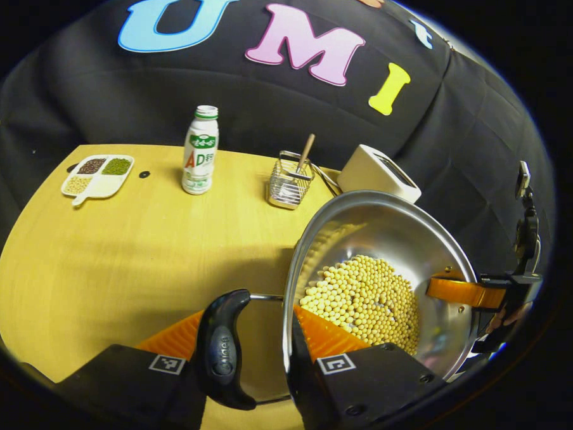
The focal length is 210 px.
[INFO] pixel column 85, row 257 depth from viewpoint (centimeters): 20.0
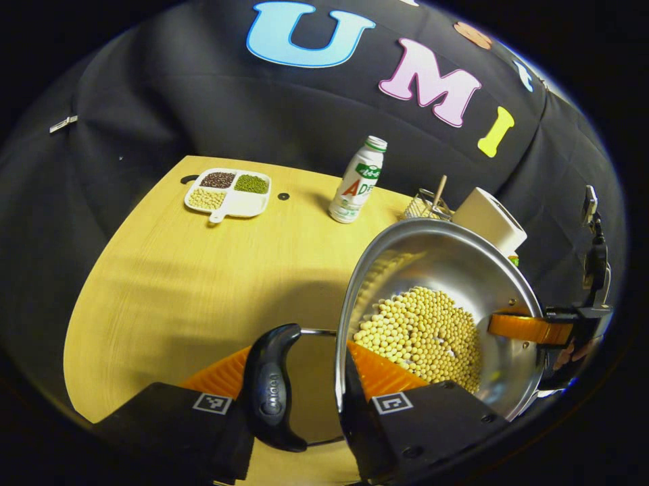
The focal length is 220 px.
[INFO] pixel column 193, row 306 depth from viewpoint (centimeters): 23.0
